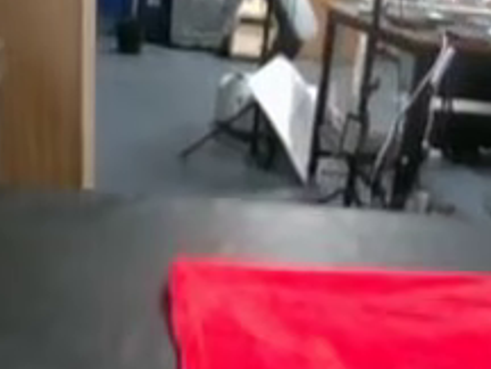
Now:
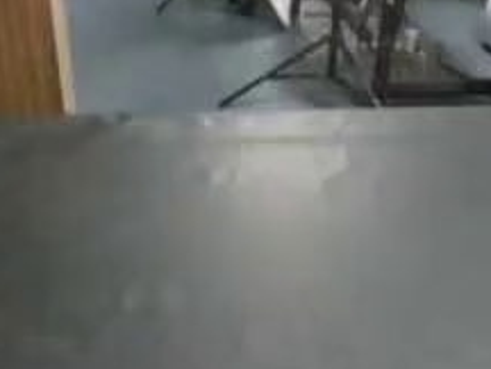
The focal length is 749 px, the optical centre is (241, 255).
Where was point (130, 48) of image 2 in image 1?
[151, 188]
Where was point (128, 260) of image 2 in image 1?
[132, 312]
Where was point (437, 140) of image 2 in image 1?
[447, 242]
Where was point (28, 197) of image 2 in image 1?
[39, 251]
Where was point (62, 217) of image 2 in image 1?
[71, 271]
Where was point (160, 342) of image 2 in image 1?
out of view
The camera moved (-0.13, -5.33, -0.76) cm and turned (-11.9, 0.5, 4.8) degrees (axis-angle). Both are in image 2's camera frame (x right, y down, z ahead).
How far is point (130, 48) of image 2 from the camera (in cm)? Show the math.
Same point in image 1: (151, 188)
Lens distortion: small
With the camera's turn undone = (151, 188) rotated by (11.9, -0.5, -4.8) degrees = (128, 34)
Disparity in y = 34 − 48 = -14 px
Pixels from centre = 34 − 255 = -221 px
Depth = (focal length × move down − pixels from centre × move ahead) / disparity = (749 × (-5.33) − (-221) × (-0.76)) / (-14) = (-3992.17 − 167.96) / (-14) = -4160.13 / (-14) = 297.2 cm
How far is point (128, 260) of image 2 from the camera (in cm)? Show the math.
Same point in image 1: (132, 312)
Lens distortion: small
With the camera's turn undone = (132, 312) rotated by (11.9, -0.5, -4.8) degrees = (123, 165)
Disparity in y = 165 − 260 = -95 px
Pixels from centre = 165 − 255 = -90 px
Depth = (focal length × move down − pixels from centre × move ahead) / disparity = (749 × (-5.33) − (-90) × (-0.76)) / (-95) = (-3992.17 − 68.4) / (-95) = -4060.57 / (-95) = 42.7 cm
